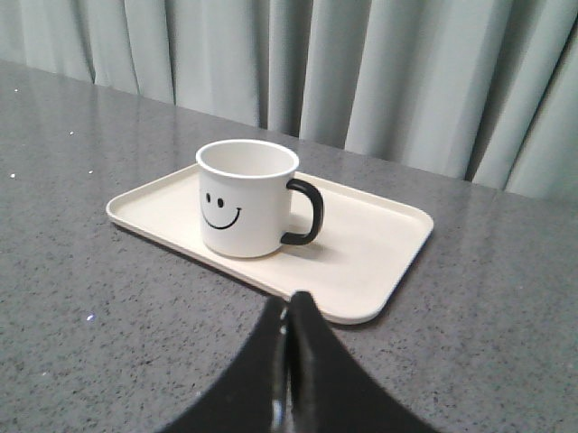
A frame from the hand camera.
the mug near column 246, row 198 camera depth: 37.5 centimeters
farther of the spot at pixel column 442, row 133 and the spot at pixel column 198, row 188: the spot at pixel column 442, row 133
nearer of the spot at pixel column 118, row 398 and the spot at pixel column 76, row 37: the spot at pixel column 118, row 398
